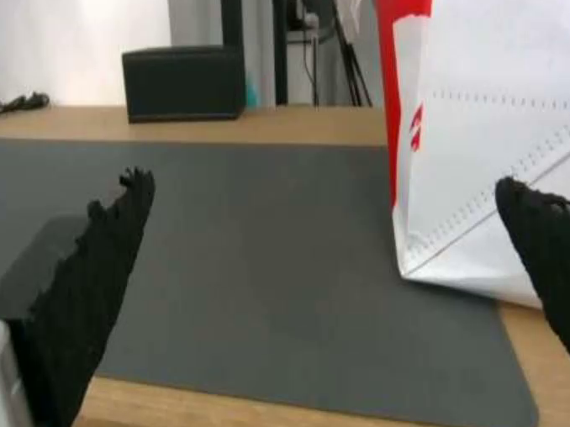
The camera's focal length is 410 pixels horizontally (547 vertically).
* **estimated depth of the point at (118, 103):** 93 centimeters.
* **the point at (346, 366) depth value:** 25 centimeters.
* **the point at (324, 75) vs the point at (468, 191) nearer camera:** The point at (468, 191).
